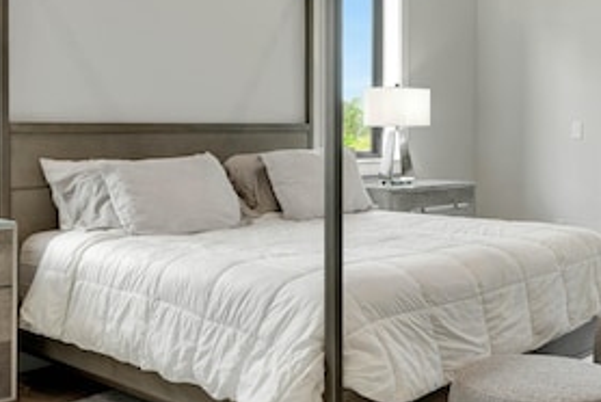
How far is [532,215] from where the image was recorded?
19.3 feet

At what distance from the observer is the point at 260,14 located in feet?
15.4

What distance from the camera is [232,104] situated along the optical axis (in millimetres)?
4564

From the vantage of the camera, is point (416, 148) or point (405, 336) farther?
point (416, 148)

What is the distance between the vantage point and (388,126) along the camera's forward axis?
16.2ft

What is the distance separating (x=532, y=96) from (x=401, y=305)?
12.1 feet

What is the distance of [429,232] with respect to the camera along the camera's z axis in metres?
3.54

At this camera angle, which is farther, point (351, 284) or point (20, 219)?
point (20, 219)

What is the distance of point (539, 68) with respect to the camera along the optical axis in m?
5.79

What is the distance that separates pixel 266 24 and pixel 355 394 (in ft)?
9.16

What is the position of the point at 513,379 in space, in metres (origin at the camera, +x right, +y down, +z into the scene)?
(0.59, 0.49, 2.34)

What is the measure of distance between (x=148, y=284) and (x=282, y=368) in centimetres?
73

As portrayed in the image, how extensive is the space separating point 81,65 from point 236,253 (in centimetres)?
151

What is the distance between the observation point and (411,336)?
255 centimetres

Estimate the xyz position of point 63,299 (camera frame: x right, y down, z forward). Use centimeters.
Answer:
(-88, 36, 328)

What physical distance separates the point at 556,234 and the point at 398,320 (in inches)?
45.1

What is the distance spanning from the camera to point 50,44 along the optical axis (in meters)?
3.82

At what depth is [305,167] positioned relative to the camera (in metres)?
4.25

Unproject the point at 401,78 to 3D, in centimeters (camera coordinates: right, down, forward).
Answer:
(67, -82, 557)

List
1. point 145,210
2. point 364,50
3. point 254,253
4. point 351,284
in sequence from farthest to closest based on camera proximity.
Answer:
point 364,50
point 145,210
point 254,253
point 351,284

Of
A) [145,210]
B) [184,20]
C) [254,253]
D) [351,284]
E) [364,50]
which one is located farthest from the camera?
[364,50]

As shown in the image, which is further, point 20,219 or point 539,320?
point 20,219

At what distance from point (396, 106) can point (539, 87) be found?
145cm
